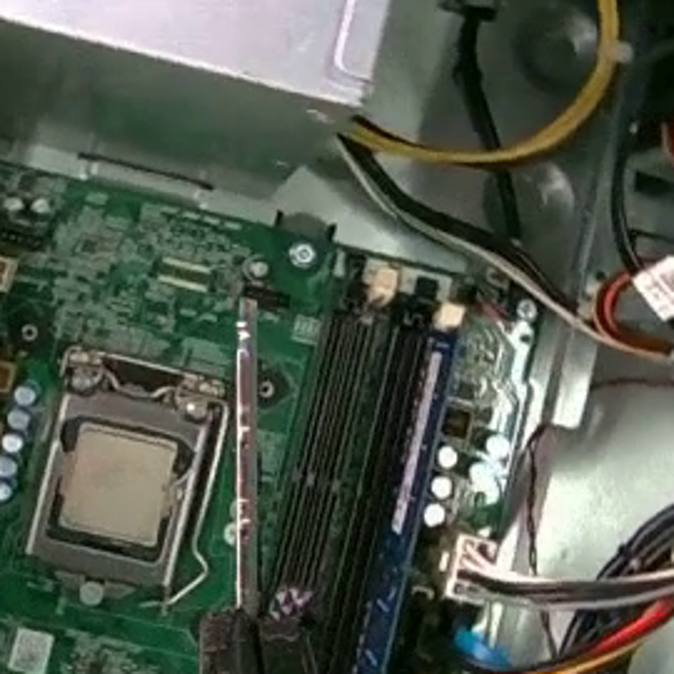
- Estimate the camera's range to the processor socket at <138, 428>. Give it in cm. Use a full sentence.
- In this image, the depth of the processor socket at <138, 428> is roughly 30.1 cm.
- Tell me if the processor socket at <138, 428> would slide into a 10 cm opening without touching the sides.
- yes
